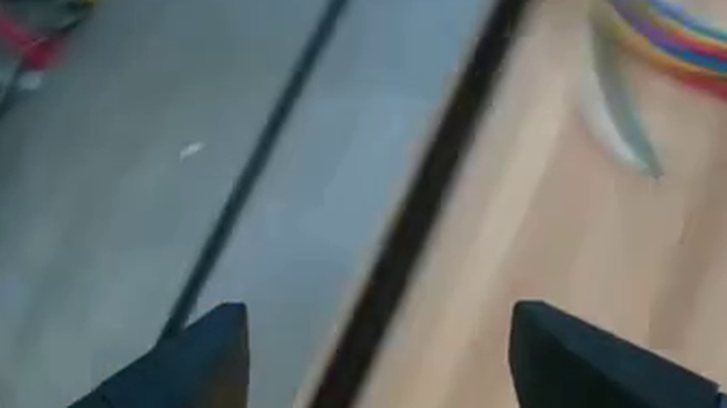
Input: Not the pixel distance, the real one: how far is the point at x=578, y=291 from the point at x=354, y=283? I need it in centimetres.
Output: Approx. 13.8cm.
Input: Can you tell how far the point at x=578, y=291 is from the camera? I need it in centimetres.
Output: Approx. 39.2cm.
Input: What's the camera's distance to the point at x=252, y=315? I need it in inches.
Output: Approx. 62.9in.
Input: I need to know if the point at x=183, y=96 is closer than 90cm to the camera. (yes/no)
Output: No.
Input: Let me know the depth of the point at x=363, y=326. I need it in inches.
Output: Approx. 17.2in.
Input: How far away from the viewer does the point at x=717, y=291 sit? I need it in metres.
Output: Approx. 0.356m.
